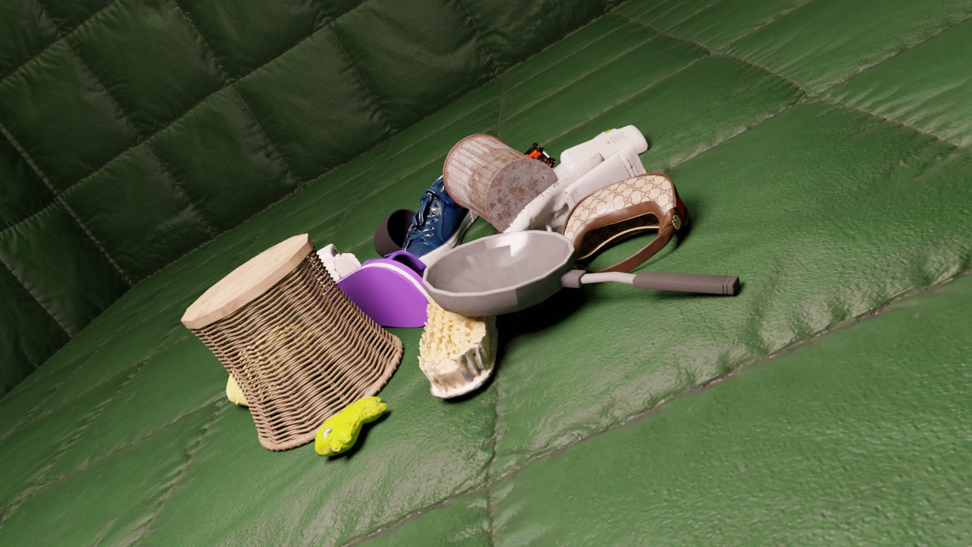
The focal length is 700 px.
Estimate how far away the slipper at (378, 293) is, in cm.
105.6
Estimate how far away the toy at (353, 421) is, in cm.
79.9
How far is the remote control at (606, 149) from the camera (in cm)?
114.0
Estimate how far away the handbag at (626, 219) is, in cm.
84.2
